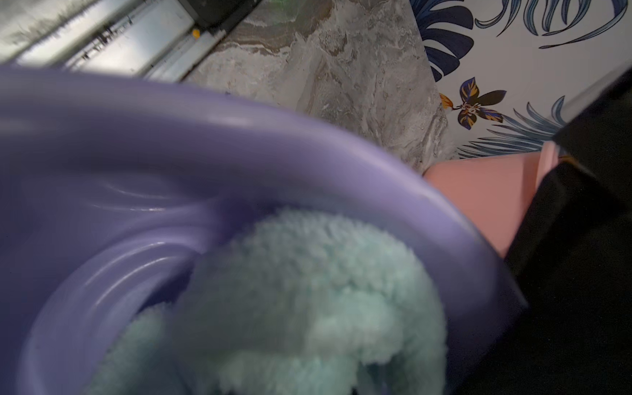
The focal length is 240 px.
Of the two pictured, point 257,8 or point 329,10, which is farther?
point 329,10

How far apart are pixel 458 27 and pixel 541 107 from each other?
246 millimetres

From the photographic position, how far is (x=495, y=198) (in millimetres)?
373

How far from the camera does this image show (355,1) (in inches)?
13.45

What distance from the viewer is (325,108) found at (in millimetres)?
305

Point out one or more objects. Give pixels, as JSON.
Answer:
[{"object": "fluffy mint cloth", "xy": [306, 298]}]

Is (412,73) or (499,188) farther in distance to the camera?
(412,73)

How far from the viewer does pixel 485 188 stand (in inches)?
15.28

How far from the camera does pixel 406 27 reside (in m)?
0.442

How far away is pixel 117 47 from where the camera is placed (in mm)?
168

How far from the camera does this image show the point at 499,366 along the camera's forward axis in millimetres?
61

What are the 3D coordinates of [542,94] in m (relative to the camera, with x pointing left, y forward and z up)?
(-0.472, 0.506, 0.201)

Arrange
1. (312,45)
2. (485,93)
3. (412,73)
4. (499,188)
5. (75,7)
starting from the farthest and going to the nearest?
(485,93)
(412,73)
(499,188)
(312,45)
(75,7)

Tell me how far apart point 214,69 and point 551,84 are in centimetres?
63.3

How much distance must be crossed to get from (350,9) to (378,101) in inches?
5.00

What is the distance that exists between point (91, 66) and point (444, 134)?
63.7 centimetres

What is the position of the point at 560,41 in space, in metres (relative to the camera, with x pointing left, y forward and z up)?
(-0.434, 0.429, 0.259)

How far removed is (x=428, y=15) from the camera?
19.58 inches
